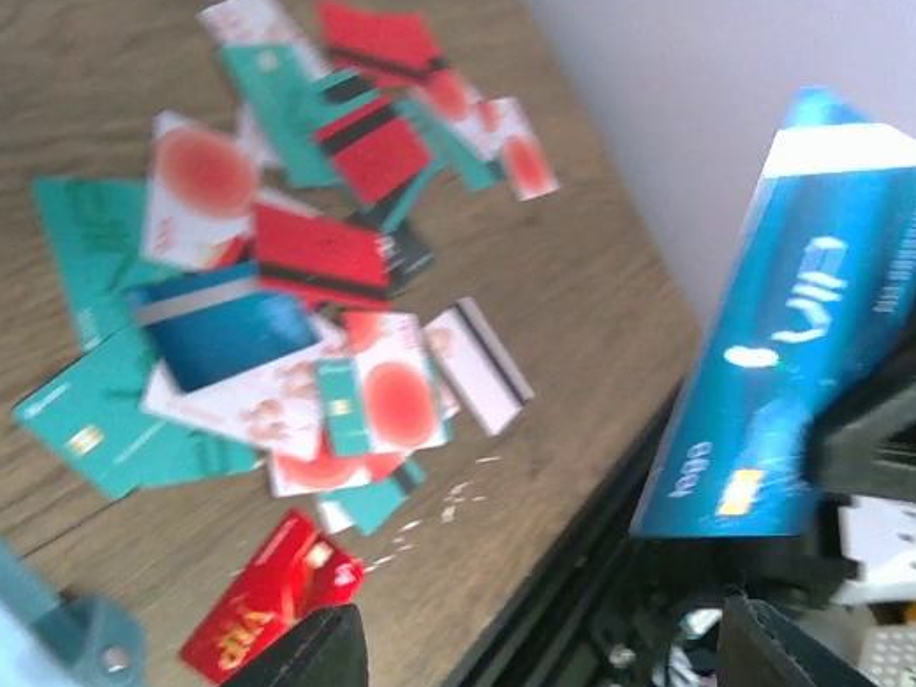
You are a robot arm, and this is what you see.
Moving 10 cm along the pointing direction, do the gripper's fingertips overshoot the teal card @ (92, 219)? Write 1 for yes and 0 for no. 0
In the wrist camera image, does the teal card @ (92, 219) need to be moved right or left to be at the red card @ (314, 258)? Right.
